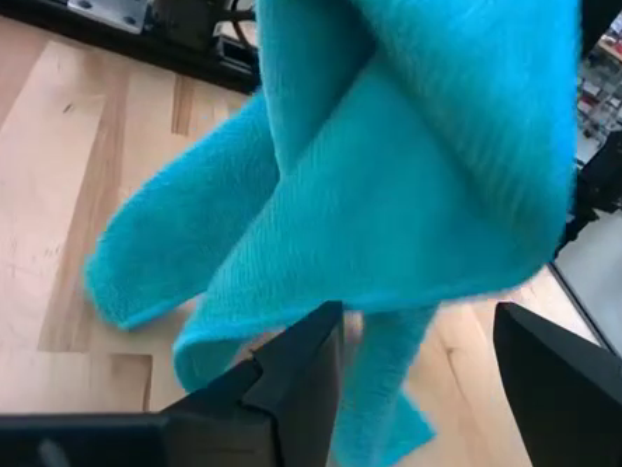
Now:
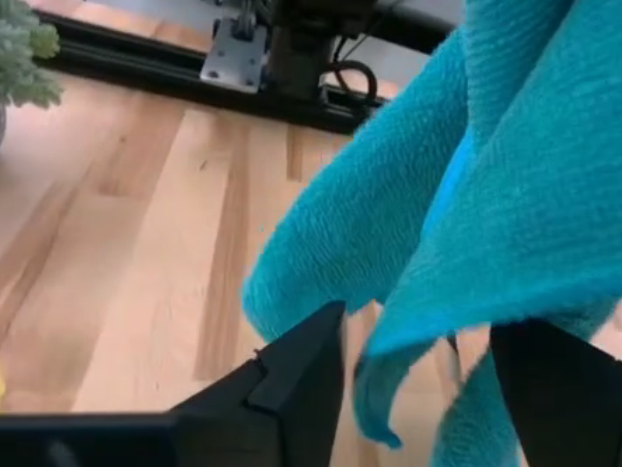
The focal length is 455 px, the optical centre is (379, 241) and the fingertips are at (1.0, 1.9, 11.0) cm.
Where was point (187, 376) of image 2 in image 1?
[29, 347]
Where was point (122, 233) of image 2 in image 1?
out of view
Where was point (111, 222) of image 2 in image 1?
out of view
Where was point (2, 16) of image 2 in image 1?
out of view
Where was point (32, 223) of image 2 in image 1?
out of view
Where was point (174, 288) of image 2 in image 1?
[20, 244]
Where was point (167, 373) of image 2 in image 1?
[3, 343]
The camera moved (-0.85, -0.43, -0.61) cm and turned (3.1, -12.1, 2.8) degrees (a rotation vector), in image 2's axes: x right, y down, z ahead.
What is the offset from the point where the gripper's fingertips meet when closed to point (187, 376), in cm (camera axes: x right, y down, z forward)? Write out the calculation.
In image 1: (29, 347)
Lens distortion: small, but there's too little parallax to triangulate reliably
Estimated depth: about 21.1 cm
Right of the camera = (x - centre x) * depth / focal length = (187 - 379) * 21.1 / 455 = -8.9 cm
Down from the camera = (y - centre y) * depth / focal length = (376 - 241) * 21.1 / 455 = 6.3 cm
From the fingertips = (right, down, depth) - fingertips = (-8.9, 6.3, 21.1) - (1.0, 1.9, 11.0) = (-9.9, 4.4, 10.1) cm
Between the fingers? no
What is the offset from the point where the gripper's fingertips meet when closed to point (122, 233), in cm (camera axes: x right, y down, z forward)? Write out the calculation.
In image 1: out of view, so can't triangulate
Estimated depth: about 26.4 cm
Right of the camera = (x - centre x) * depth / focal length = (122 - 379) * 26.4 / 455 = -14.9 cm
Down from the camera = (y - centre y) * depth / focal length = (233 - 241) * 26.4 / 455 = -0.5 cm
From the fingertips = (right, down, depth) - fingertips = (-14.9, -0.5, 26.4) - (1.0, 1.9, 11.0) = (-15.9, -2.4, 15.4) cm
Between the fingers? no
